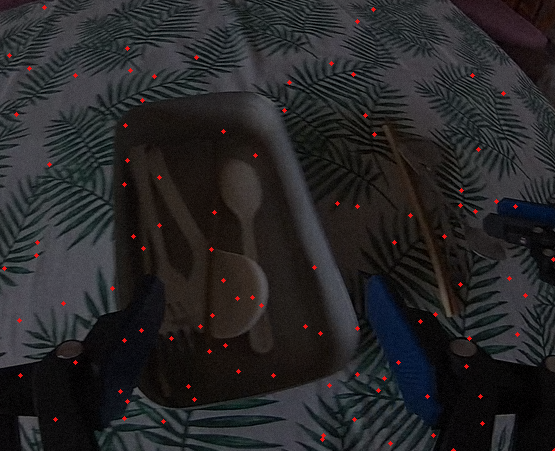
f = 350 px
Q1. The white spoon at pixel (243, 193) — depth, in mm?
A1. 258 millimetres.

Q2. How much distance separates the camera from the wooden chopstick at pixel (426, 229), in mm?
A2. 276 millimetres.

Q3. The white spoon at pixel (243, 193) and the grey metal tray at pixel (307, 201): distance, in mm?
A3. 60 millimetres.

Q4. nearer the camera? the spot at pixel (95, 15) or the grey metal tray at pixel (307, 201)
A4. The grey metal tray at pixel (307, 201).

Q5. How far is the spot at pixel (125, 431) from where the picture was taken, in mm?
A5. 179 millimetres.

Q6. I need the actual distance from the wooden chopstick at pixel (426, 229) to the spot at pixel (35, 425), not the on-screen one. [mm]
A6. 332 millimetres.

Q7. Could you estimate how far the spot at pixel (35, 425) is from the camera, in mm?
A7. 165 millimetres.

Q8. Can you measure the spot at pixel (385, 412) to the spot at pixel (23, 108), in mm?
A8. 435 millimetres.

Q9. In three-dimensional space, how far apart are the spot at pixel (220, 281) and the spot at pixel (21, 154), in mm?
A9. 233 millimetres.

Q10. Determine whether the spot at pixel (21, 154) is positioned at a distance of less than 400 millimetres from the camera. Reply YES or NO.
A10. YES.

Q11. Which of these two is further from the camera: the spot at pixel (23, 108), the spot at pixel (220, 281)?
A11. The spot at pixel (23, 108).

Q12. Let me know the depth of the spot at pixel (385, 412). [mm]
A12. 205 millimetres.

